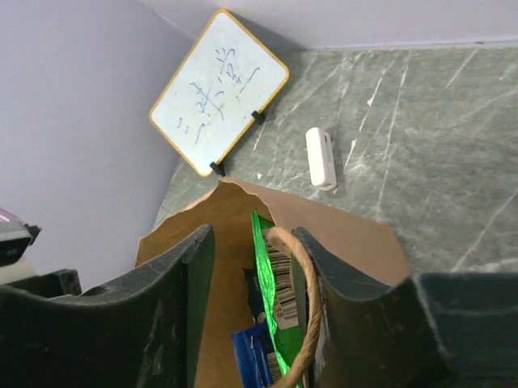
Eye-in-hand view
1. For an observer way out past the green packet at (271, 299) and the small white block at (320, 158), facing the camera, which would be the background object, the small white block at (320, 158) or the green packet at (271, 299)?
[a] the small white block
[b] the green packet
b
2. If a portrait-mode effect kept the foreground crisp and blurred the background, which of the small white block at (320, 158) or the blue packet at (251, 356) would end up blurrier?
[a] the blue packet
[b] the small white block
b
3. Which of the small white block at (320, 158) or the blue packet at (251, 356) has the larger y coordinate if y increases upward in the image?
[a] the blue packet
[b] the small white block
b
